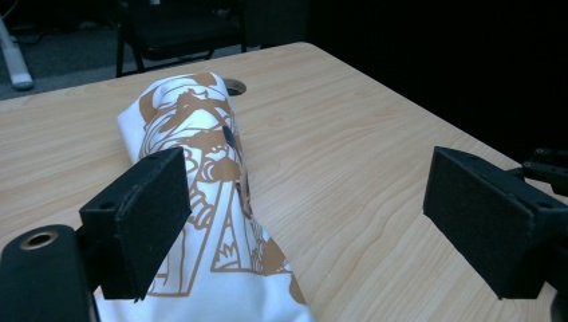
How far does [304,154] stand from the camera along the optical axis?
0.34m

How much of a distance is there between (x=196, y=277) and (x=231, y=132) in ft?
0.37

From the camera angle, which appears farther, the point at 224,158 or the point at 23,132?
the point at 23,132

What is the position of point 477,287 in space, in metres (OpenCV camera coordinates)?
(0.170, 0.111, 0.254)

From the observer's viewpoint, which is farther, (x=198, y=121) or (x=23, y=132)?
(x=23, y=132)

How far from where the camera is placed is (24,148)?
0.28 m

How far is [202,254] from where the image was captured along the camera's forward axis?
0.516 feet

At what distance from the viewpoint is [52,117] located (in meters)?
0.32

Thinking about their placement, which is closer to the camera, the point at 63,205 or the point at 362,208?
the point at 63,205

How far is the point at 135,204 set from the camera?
0.07 m

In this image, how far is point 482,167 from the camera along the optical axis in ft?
0.27

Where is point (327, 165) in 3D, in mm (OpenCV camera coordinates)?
(50, 5, 335)

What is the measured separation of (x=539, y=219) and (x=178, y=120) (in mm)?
208

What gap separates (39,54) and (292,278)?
1985 millimetres

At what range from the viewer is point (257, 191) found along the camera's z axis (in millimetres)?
290

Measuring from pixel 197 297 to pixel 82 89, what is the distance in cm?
34.0

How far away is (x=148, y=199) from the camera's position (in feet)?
0.24

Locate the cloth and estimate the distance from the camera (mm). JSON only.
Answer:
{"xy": [200, 193], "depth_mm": 171}
